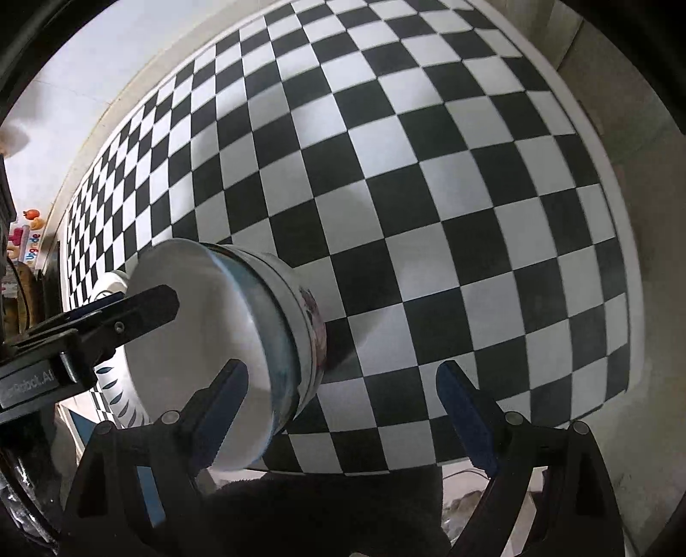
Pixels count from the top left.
The distance between the lens and the surface at <260, 466> is 19.9 cm.
Looking through the camera, the surface at <335, 247> is about 16.9 cm away.
The distance between the lens and the surface at <316, 204> is 17.2 cm.
Of the surface at <146, 141> and the surface at <359, 208>, nearest the camera position is the surface at <359, 208>.
The surface at <329, 178> and the surface at <335, 247> are 4.8 cm apart.
The surface at <305, 234> sits 17.5 cm from the camera.
Judging by eye, the surface at <329, 178> is 16.8 cm from the camera.
The distance of the surface at <359, 208> from the surface at <260, 466> is about 23.5 cm.
